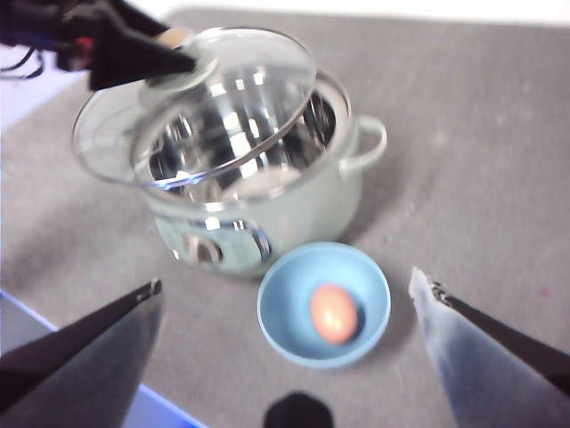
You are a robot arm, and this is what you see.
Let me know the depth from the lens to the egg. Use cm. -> ~36.8 centimeters
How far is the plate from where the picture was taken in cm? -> ~39.6 centimeters
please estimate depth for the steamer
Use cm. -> ~35.4 centimeters
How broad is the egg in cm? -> ~4.3 centimeters
